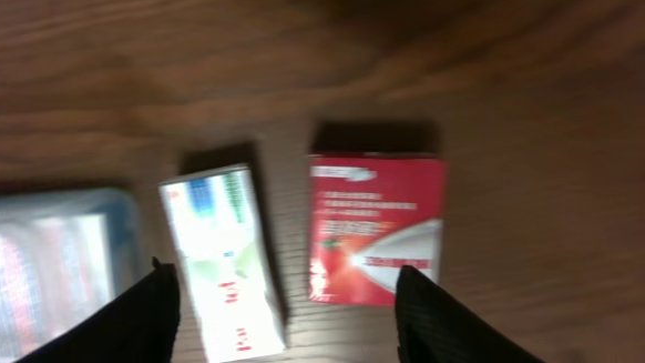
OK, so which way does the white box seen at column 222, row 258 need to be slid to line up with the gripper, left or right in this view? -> right
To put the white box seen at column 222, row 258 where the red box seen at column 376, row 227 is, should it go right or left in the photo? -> right
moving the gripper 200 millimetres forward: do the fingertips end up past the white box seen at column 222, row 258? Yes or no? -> Yes.
